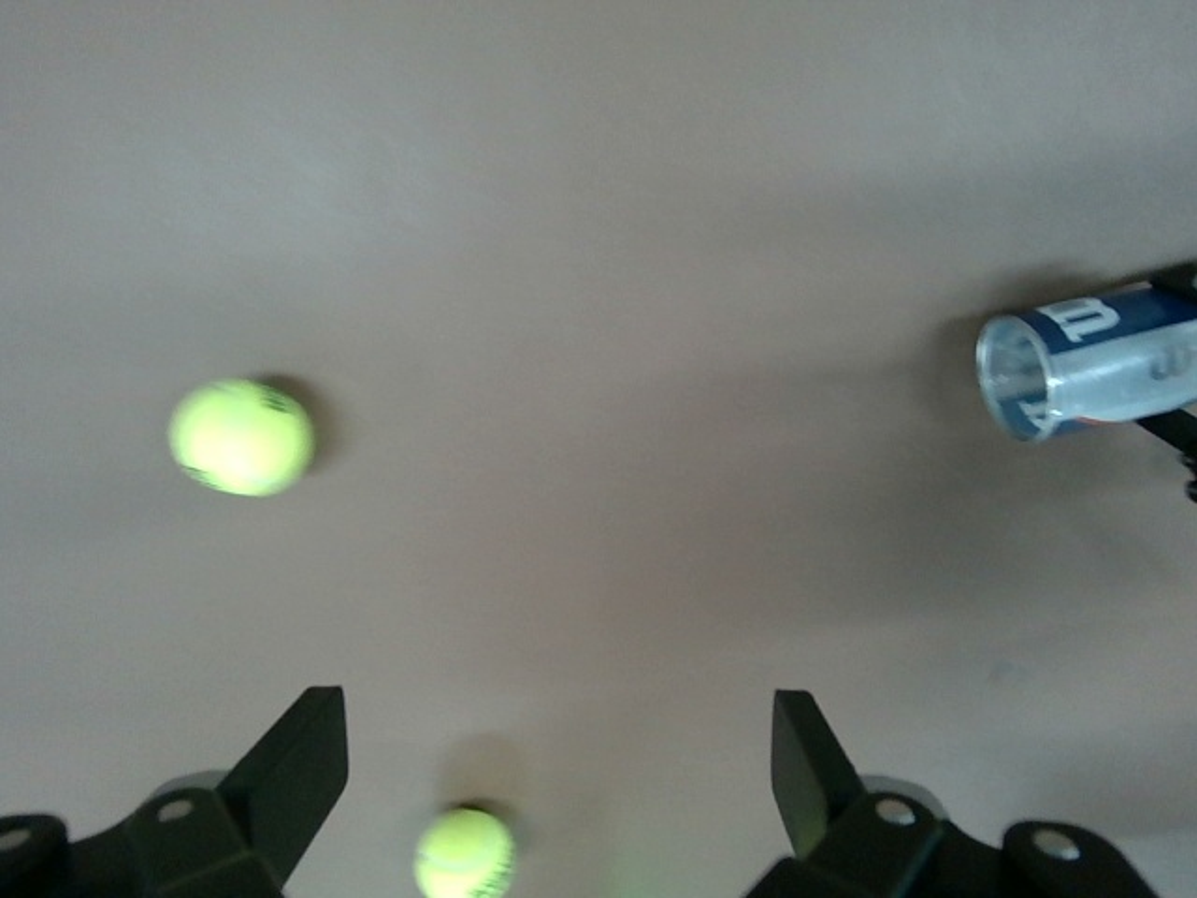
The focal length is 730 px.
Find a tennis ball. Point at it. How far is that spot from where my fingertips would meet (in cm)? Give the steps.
Where the fingertips would meet: at (558, 731), depth: about 16.4 cm
Tennis ball: at (244, 438), depth: about 40.4 cm
Forward = object depth - fingertip depth = 40.4 - 16.4 = 24.0 cm
Right of the fingertips: about -19.1 cm
Down from the fingertips: about -7.3 cm
Total distance = sqrt(forward^2 + right^2 + down^2) = sqrt(24.0^2 + (-19.1)^2 + (-7.3)^2) = 31.5 cm
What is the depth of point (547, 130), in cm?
40.3
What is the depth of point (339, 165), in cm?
40.8
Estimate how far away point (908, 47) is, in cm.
39.1
